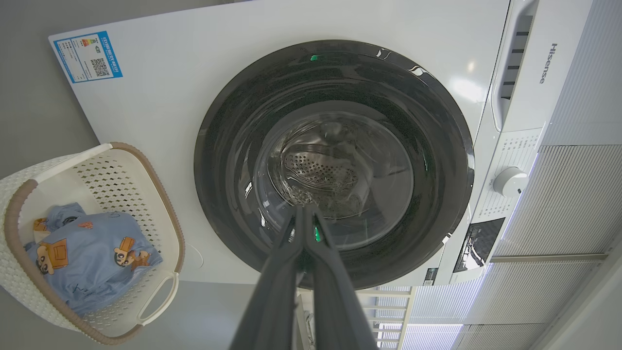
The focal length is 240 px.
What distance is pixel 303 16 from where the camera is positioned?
0.968 ft

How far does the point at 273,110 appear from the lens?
347 millimetres

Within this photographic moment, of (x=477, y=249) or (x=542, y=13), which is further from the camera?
(x=477, y=249)

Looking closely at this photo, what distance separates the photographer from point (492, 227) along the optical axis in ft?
1.518

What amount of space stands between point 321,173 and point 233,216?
0.182 metres

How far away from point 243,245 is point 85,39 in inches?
16.42

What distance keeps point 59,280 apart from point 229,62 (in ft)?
1.232

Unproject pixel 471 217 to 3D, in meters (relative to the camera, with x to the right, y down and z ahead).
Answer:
(0.304, 0.087, 0.445)

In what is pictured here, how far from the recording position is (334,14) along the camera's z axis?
11.44 inches

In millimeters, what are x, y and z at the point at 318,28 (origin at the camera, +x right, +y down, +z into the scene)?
(10, -180, 300)

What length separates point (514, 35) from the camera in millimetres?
293

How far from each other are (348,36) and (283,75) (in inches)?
3.82

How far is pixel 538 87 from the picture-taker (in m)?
0.323

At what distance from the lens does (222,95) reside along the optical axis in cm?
33.0

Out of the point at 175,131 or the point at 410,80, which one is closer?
the point at 410,80

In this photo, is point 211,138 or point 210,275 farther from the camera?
point 210,275

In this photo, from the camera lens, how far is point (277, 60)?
0.992ft

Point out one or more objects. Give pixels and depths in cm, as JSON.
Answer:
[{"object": "detergent drawer", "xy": [515, 63], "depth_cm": 31.0}, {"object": "white dial", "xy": [509, 181], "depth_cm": 39.0}]
